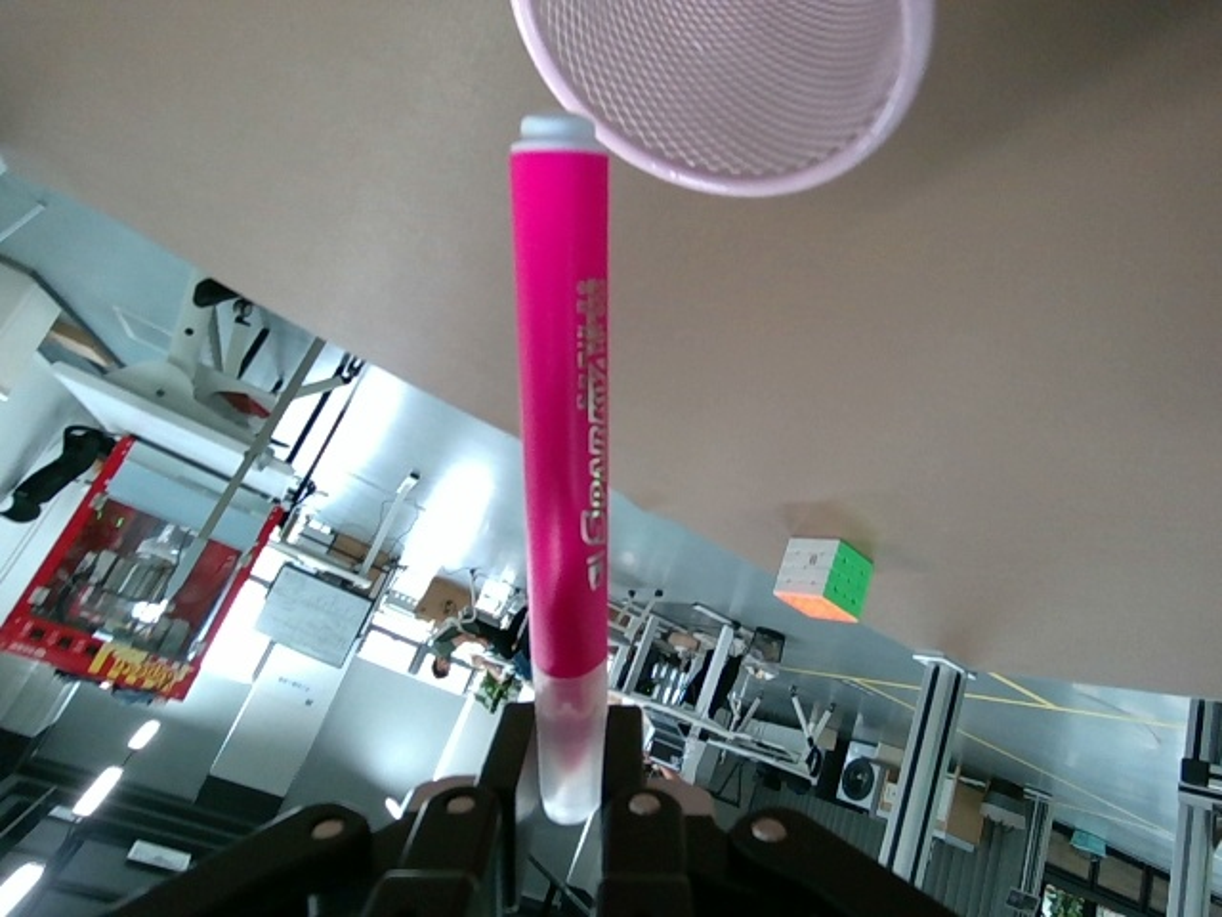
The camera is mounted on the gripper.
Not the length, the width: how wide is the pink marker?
13 millimeters
